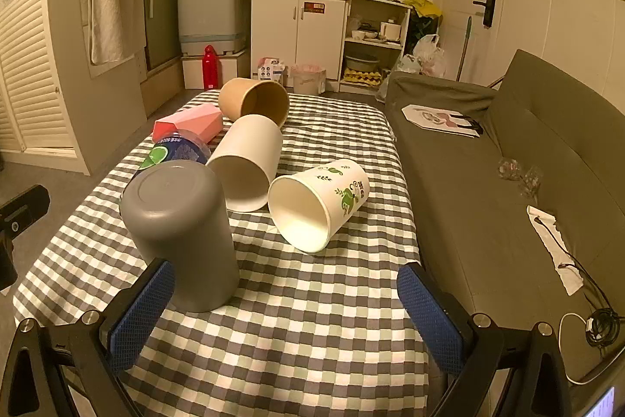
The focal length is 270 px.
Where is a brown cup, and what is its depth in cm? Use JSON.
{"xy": [255, 101], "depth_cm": 41.6}
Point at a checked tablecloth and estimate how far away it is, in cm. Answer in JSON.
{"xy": [288, 348], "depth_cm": 16.8}
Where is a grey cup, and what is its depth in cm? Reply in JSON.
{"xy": [184, 236], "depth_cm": 13.7}
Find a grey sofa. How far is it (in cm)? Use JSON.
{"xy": [446, 182], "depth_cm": 66.7}
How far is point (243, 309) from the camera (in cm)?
19.2
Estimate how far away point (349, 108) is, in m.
0.509
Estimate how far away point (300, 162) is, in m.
0.348
